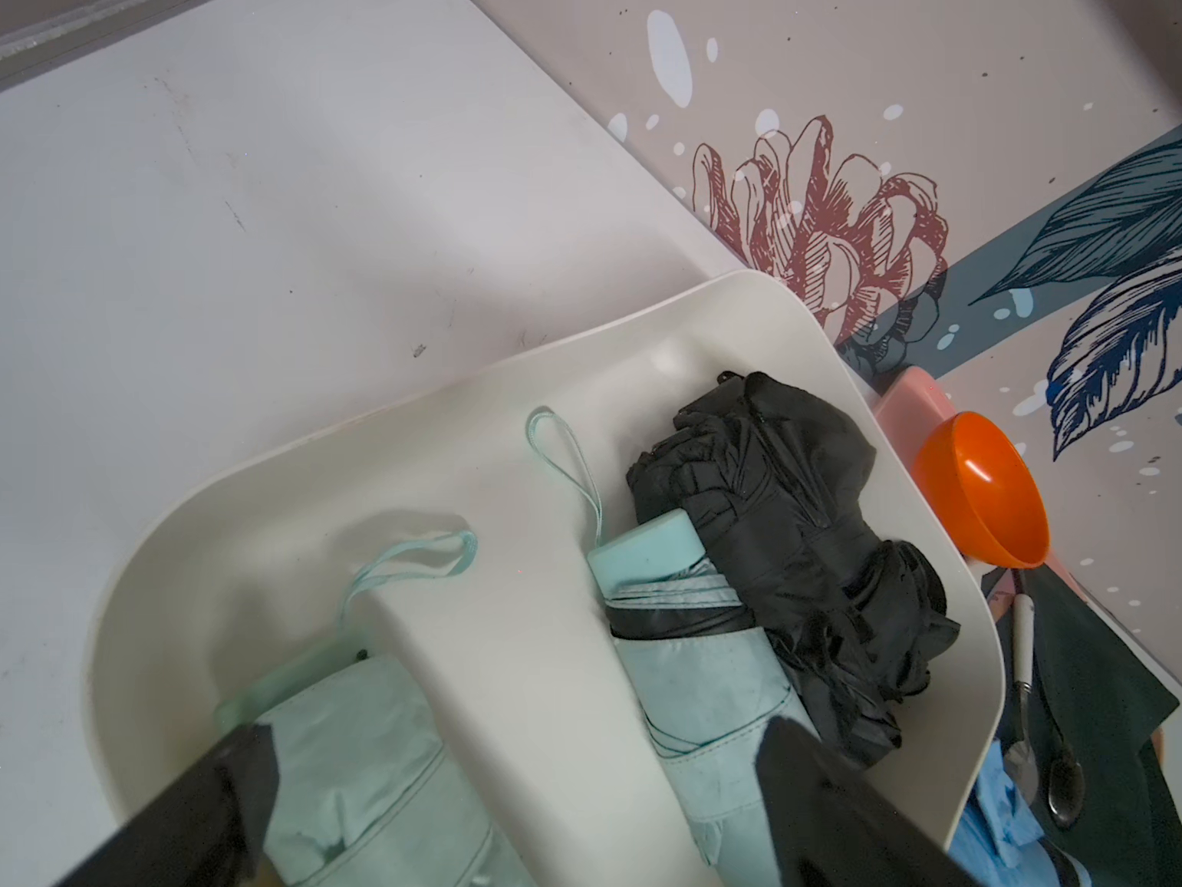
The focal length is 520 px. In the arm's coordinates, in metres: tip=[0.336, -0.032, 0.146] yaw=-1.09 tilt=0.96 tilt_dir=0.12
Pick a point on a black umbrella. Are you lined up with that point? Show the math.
Black umbrella: pixel (765, 458)
Spot straight below the gripper: (397, 719)
Offset right in the image ≈ 0.177 m
Offset up in the image ≈ 0.110 m
Image right, in the arm's axes = (cos(yaw), sin(yaw)) = (cos(-1.09), sin(-1.09)) = (0.462, -0.887)
Image up, in the arm's axes = (-sin(yaw), cos(yaw)) = (0.887, 0.462)
Move = offset right × image right + offset up × image up = 0.177 × (0.462, -0.887) + 0.110 × (0.887, 0.462) = (0.179, -0.106) m
Goal = tip + move = (0.336, -0.032) + (0.179, -0.106) = (0.515, -0.138) m
Distance to move = √(0.179² + (-0.106)²) = 0.208 m
Lined up (within 0.02 m)? 0.208 ≥ 0.02, so no
